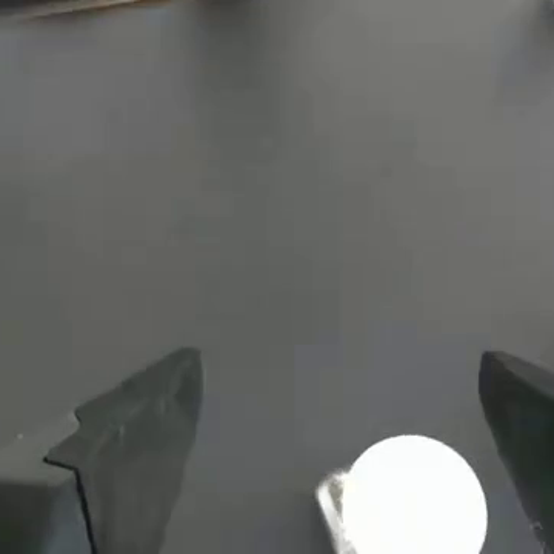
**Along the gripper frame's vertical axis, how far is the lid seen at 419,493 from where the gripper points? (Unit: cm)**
down by 6.3

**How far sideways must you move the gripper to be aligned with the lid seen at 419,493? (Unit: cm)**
right by 2.9

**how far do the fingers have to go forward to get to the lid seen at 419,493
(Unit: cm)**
2.9

